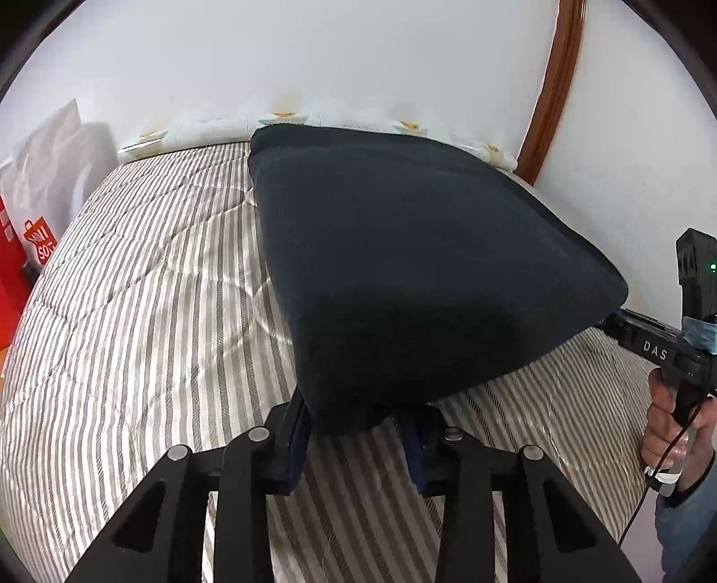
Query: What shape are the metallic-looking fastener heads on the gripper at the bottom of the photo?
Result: Round
Query: I'd like the distance from the camera to the striped bed at <135, 337>.
Result: around 13.3 cm
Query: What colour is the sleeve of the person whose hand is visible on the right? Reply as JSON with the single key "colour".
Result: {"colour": "blue"}
Query: How far away from the viewer does pixel <418, 451> sit?
Result: around 7.6 cm
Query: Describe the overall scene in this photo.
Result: A piece of dark fabric is held up by grippers over a surface covered in striped, quilted cloth. One gripper's jaws are at the bottom of the view, and a person's hand holds another device on the right. White walls, a strip of brown trim and a white bag are in the background.
Query: Tell which is farther away: pixel <464, 398> or pixel <293, 531>.
Result: pixel <464, 398>
